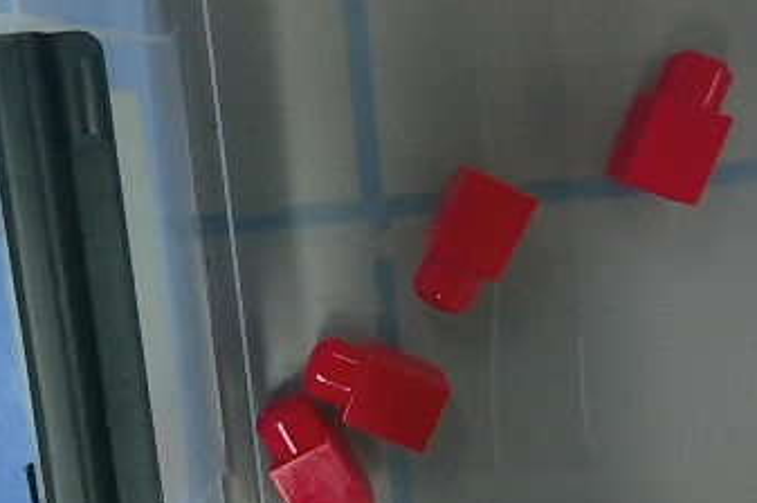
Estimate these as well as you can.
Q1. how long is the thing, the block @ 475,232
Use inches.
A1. 2.3 inches

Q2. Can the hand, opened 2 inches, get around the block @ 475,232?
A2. yes

